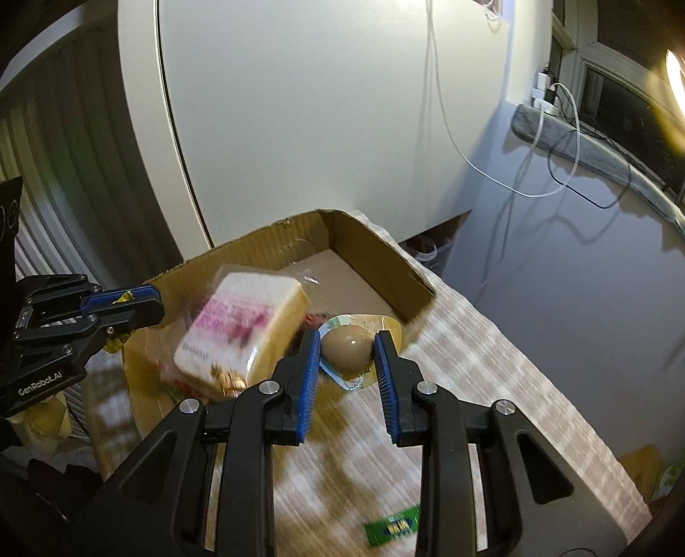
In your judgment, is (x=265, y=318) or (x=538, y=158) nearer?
(x=265, y=318)

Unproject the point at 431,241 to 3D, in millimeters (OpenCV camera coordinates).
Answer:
(250, -82, 715)

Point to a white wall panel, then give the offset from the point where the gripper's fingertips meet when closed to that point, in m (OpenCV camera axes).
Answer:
[321,107], offset (-0.027, -0.234, 0.147)

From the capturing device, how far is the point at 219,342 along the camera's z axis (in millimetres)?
162

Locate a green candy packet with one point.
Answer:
[392, 525]

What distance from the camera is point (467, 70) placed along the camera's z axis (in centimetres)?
33.5

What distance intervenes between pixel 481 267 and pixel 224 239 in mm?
683

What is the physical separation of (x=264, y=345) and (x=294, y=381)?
0.289 feet

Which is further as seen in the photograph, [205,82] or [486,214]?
[486,214]

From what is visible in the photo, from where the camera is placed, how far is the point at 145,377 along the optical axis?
6.69 inches

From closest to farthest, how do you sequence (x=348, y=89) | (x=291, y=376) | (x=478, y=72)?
(x=291, y=376) < (x=348, y=89) < (x=478, y=72)

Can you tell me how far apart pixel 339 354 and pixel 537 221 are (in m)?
0.614

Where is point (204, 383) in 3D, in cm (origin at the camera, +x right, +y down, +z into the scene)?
(-9.2, 7.5, 14.6)

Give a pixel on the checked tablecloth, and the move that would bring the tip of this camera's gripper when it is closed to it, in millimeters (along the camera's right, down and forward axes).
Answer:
(492,364), offset (149, 58, 92)

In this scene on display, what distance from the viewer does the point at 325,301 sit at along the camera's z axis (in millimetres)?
274

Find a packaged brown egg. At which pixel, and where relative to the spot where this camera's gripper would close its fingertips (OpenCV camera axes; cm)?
[346,346], offset (0.0, -0.1, -0.9)

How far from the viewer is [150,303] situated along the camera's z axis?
126mm

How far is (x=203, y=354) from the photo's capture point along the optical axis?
0.514ft

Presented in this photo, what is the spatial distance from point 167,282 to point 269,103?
218 mm

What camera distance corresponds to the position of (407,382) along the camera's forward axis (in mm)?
81

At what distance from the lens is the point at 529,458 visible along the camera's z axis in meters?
0.044
